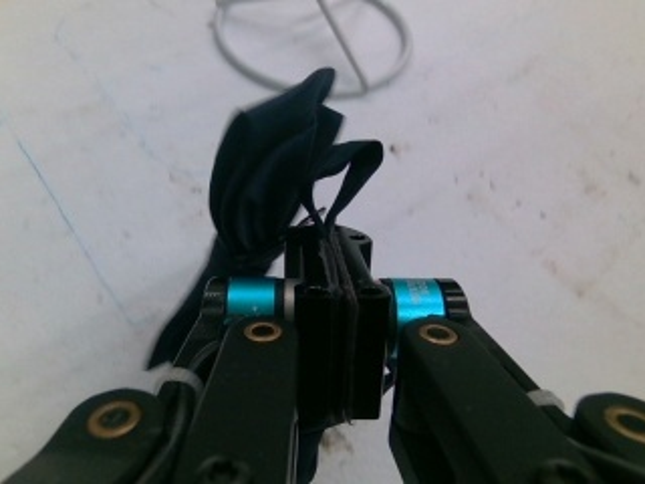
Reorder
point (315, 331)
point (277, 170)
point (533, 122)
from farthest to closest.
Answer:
point (533, 122)
point (277, 170)
point (315, 331)

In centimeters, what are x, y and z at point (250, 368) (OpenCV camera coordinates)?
(-1.1, 1.9, 6.4)

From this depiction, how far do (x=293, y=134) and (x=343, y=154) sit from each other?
0.021 metres

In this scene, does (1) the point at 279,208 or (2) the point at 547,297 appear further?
(2) the point at 547,297

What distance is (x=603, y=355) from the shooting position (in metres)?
0.212

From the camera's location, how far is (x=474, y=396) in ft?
0.200

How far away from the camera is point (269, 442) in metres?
0.050

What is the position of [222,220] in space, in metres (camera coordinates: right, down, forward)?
(-0.028, -0.006, 0.119)

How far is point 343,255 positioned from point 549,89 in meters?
0.281

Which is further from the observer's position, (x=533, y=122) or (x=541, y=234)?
(x=533, y=122)

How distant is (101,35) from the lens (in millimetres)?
274

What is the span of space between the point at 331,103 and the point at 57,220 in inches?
6.65

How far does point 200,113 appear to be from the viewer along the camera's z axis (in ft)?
0.821

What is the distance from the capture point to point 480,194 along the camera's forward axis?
0.830 feet

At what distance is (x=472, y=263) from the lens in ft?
0.744

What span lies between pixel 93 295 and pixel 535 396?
176 mm

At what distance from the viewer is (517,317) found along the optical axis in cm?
21.4

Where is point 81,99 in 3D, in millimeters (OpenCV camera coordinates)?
(-140, -83, 241)

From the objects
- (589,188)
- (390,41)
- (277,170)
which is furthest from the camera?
(390,41)

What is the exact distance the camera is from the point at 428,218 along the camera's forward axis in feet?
0.779

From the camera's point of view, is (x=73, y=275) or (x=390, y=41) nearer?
(x=73, y=275)

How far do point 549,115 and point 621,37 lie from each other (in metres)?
0.137

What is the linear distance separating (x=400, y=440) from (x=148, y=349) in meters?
0.129
